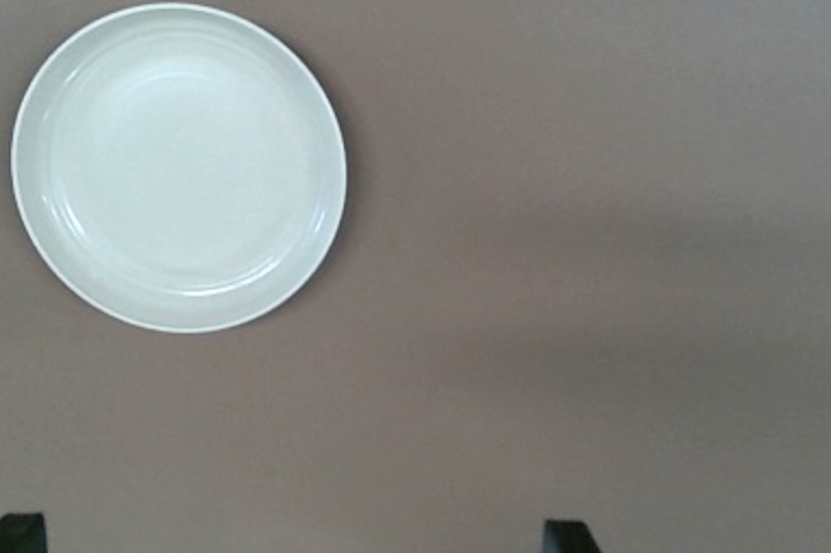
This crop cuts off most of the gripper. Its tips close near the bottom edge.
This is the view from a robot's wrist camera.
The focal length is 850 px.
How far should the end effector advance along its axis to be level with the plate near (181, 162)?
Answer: ~14.4 inches
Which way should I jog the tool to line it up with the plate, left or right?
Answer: left
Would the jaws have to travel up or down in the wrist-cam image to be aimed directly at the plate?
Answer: up
